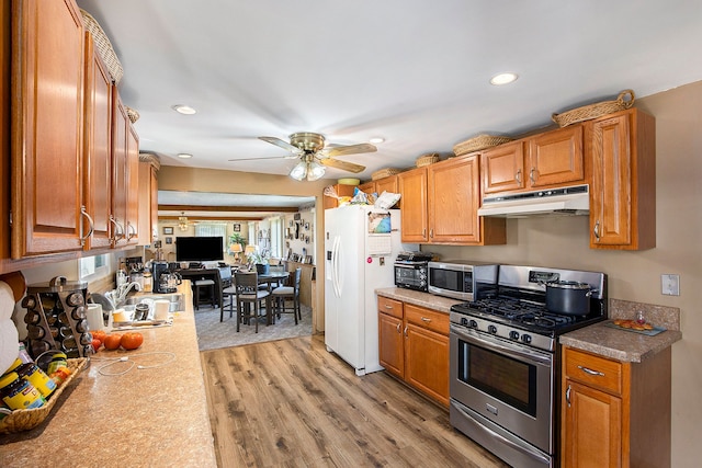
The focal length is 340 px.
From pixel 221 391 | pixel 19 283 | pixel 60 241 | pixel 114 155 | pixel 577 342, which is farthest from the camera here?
pixel 221 391

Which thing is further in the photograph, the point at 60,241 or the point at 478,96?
the point at 478,96

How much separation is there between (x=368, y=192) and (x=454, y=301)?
198cm

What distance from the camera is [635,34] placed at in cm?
144

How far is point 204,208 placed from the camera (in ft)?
25.5

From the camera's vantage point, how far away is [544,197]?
233 cm

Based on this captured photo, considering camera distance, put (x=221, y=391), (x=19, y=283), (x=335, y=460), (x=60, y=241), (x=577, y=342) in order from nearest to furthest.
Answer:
(x=60, y=241) < (x=19, y=283) < (x=577, y=342) < (x=335, y=460) < (x=221, y=391)

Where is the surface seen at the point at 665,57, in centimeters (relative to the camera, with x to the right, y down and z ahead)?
(150, -84, 164)

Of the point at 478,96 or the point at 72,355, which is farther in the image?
the point at 478,96

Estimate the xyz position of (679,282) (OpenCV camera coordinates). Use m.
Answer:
(1.89, 0.28, 1.98)

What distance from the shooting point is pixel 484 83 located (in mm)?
1901

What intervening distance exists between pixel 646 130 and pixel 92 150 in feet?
8.94

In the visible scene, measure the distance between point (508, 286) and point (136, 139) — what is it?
9.61 ft

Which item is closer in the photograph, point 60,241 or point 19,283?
point 60,241

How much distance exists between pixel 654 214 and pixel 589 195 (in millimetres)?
367

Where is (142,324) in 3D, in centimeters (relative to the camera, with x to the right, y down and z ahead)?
(-138, 60, 227)

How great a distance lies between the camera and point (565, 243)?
8.36 ft

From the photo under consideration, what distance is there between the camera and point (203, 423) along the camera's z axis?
113 cm

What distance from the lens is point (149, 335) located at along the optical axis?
2.06m

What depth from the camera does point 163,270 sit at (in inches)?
193

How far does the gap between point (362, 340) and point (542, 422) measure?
6.13 feet

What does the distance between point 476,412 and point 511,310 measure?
75 centimetres

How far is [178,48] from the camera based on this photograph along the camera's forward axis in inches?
60.5
